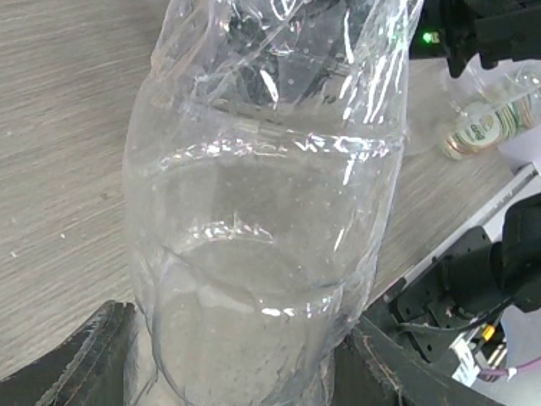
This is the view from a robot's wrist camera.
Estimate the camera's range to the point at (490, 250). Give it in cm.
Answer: 54
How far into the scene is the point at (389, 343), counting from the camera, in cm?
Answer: 11
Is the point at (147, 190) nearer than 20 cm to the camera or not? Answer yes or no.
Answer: Yes.
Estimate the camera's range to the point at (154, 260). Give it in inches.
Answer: 5
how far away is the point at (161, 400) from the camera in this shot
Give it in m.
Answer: 0.12
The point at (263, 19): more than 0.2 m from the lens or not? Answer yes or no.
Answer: No.
